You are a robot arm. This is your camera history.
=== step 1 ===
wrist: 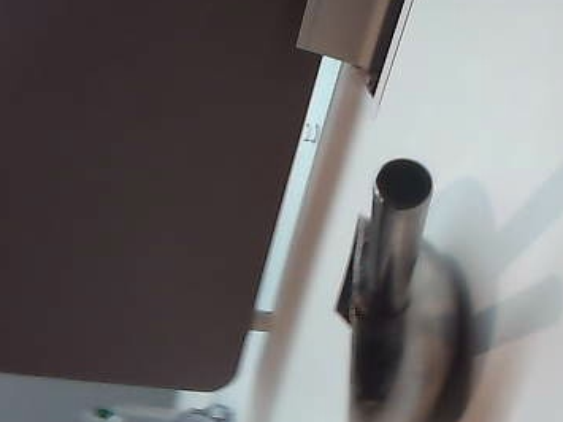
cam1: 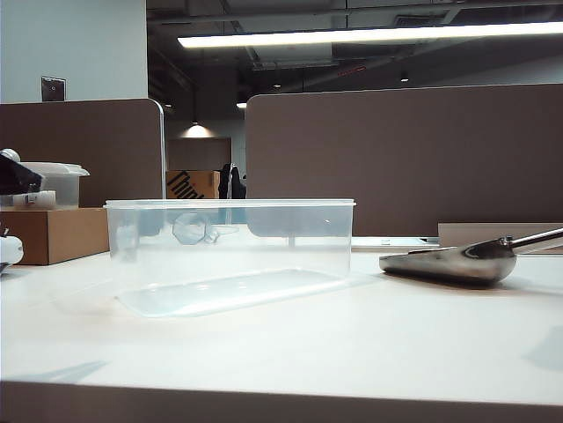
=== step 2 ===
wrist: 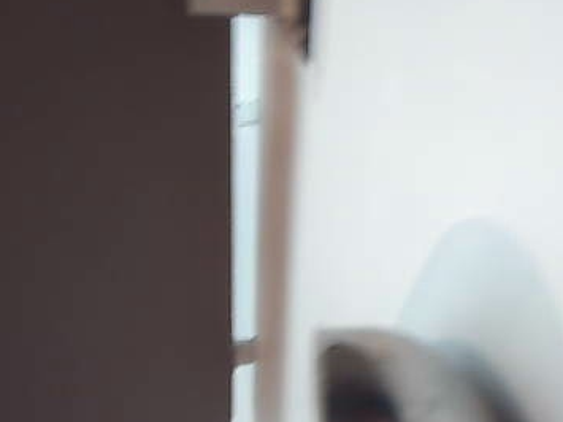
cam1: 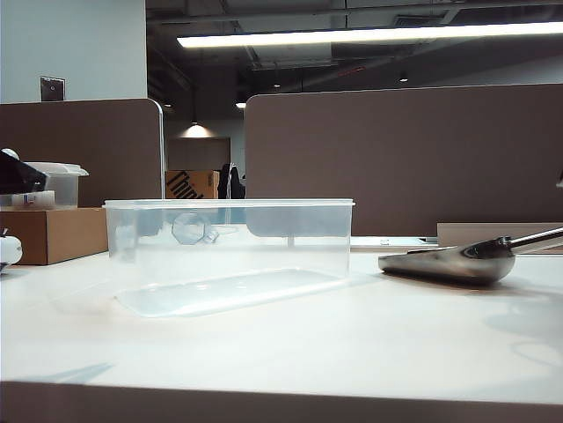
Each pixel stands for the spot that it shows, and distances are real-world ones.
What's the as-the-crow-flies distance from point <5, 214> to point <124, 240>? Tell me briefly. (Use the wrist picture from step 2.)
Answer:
Point <5, 214> and point <124, 240> are 0.082 m apart.
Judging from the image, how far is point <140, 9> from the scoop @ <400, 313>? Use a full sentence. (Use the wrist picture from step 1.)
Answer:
A string stretched from point <140, 9> to the scoop @ <400, 313> would measure 0.422 m.
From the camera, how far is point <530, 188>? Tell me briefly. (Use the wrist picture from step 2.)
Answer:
Looking through the camera, point <530, 188> is about 0.181 m away.
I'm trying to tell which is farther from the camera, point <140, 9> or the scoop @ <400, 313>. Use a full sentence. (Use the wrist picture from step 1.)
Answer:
Of point <140, 9> and the scoop @ <400, 313>, the one with the larger depth is point <140, 9>.
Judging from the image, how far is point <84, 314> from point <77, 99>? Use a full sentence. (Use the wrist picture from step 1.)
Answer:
The actual distance between point <84, 314> and point <77, 99> is close to 0.234 m.
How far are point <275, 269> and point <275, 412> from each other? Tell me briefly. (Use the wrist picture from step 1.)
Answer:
Going straight from point <275, 269> to point <275, 412> covers 0.163 m.
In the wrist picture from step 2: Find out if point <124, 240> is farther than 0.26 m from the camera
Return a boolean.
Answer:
True
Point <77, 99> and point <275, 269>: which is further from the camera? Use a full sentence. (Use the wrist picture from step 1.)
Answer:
Out of point <77, 99> and point <275, 269>, the one further from the camera is point <275, 269>.
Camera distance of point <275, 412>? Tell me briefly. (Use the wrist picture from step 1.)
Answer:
The camera is separated from point <275, 412> by 0.705 m.
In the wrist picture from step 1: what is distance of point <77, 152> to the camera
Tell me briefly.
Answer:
Point <77, 152> lies at roughly 0.684 m from the camera.
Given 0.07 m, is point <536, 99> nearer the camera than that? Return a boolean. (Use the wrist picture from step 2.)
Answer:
False
